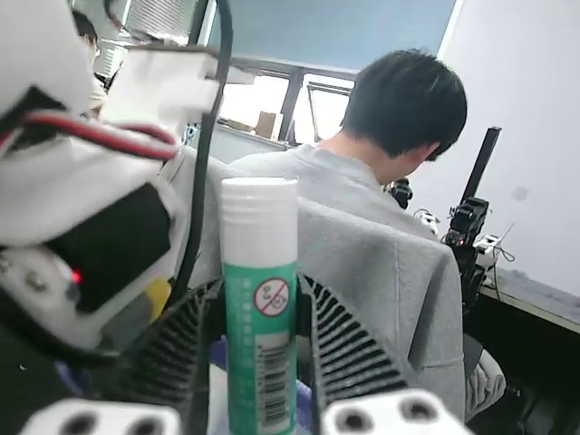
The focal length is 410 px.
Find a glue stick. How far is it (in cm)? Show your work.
Pixel: (260, 272)
Edge pixels: (226, 306), (294, 306)
Apparent size = 294 - 226 = 68 px
Actual size ≈ 2.1 cm
Depth = focal length · actual size / apparent size = 410 · 2.1 / 68 = 12.7 cm
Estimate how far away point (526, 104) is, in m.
1.357
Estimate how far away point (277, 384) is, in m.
0.124
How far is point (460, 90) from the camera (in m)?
0.599
